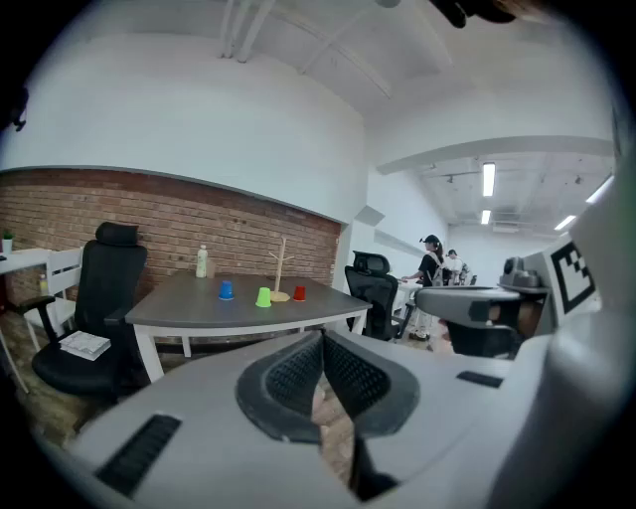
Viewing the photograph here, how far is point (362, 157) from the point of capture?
1.72 metres

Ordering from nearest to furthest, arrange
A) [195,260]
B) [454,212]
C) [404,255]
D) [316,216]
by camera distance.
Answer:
[195,260] < [316,216] < [404,255] < [454,212]

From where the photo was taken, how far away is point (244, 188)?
1.02 metres

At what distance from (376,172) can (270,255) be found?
1.51 meters

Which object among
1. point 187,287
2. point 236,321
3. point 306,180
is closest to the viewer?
point 236,321

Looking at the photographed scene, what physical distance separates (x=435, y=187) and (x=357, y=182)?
278.5 centimetres

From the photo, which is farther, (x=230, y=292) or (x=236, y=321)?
(x=230, y=292)

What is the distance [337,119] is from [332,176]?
814 mm

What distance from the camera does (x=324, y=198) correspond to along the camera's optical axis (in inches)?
57.08

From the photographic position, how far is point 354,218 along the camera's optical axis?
163.7 cm

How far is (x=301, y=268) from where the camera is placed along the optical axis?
153.2 cm

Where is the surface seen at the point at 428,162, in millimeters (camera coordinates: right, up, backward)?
(1174, 990, -1249)

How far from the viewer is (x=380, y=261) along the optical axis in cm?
107.5

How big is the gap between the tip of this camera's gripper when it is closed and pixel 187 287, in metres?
0.89

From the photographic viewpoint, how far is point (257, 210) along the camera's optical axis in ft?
4.02

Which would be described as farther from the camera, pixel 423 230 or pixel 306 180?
pixel 423 230

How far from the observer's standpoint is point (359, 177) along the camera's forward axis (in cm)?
162.5

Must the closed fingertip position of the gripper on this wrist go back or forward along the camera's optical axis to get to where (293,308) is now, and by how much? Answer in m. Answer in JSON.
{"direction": "forward", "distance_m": 0.599}

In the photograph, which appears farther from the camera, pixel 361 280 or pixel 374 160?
pixel 374 160

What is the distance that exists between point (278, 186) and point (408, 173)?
2.78 meters

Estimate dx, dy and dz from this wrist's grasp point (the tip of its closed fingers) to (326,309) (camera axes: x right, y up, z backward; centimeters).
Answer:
(2.9, -23.9, -65.3)

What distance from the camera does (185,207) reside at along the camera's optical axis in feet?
2.91

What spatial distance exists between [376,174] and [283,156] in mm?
1071

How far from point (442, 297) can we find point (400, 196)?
2769 millimetres

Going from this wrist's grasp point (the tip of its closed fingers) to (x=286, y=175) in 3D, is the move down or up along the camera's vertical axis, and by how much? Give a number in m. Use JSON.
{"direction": "up", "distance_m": 0.743}

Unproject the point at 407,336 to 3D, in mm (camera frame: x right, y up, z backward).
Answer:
(1474, -1373, -2105)

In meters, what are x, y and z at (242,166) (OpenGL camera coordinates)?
(-0.591, 0.681, -0.987)
